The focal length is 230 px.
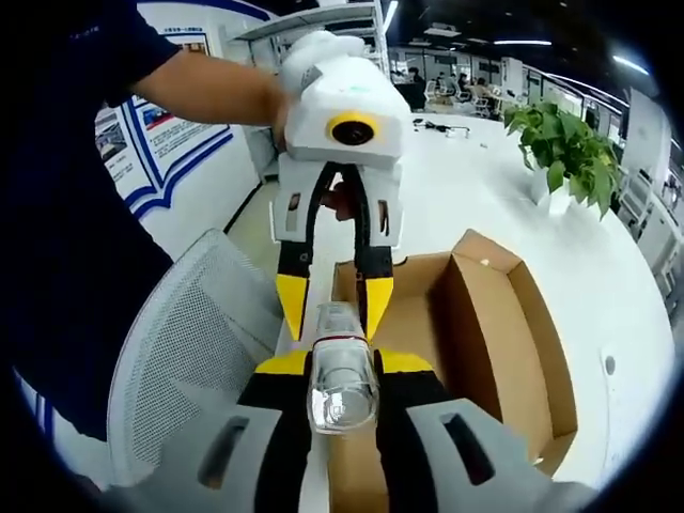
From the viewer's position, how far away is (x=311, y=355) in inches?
4.13

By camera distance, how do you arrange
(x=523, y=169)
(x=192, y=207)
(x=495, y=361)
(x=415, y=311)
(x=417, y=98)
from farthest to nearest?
(x=417, y=98), (x=192, y=207), (x=523, y=169), (x=415, y=311), (x=495, y=361)

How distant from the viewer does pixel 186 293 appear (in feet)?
0.77

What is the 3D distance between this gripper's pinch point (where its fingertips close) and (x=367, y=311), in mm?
28

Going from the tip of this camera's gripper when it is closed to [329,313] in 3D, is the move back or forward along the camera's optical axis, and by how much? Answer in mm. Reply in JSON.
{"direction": "forward", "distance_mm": 24}

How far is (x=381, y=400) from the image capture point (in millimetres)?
70

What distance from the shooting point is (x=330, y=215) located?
1.670ft

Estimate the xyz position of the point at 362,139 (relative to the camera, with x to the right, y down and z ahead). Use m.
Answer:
(0.011, -0.062, 0.113)

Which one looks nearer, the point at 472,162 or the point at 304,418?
the point at 304,418

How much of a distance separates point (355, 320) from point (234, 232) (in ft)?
6.47

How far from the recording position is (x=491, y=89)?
11.756ft

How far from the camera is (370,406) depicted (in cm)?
6.8

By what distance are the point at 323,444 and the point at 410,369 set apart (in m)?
0.22

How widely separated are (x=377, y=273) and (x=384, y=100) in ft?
0.35

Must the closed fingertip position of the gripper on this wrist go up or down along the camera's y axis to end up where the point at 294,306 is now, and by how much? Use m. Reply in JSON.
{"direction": "up", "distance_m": 0.020}

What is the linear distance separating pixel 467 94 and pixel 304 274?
6571mm

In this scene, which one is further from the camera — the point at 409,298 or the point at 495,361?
the point at 409,298

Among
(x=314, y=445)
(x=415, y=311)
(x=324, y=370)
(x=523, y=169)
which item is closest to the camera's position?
(x=324, y=370)

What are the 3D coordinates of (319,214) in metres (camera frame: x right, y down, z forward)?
(-0.055, -0.089, 0.517)

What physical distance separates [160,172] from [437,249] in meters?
1.57

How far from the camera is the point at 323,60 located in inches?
3.63

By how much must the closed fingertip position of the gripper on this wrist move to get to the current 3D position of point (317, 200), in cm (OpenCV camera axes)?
(-2.9, -9.2, 2.8)

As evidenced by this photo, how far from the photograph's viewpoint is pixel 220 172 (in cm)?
167.6

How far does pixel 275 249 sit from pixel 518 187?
1.52 metres

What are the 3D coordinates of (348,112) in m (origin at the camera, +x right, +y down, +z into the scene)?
(0.003, -0.068, 0.094)

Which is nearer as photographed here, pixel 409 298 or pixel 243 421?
pixel 243 421

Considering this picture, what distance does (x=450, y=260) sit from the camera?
26.8cm
